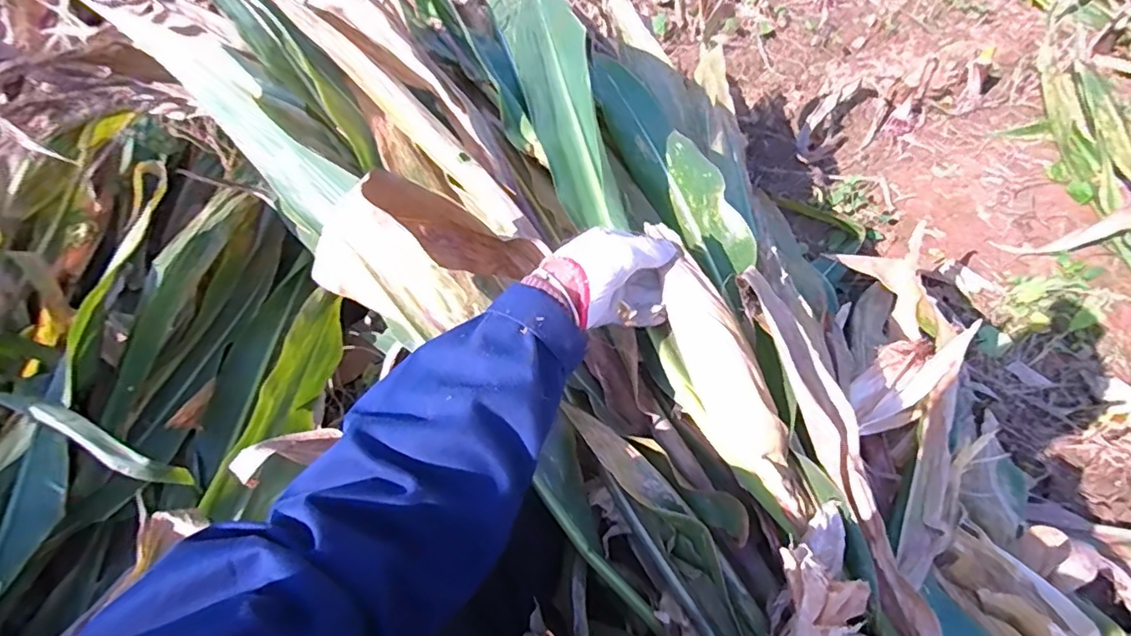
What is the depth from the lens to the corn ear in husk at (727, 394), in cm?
52.0
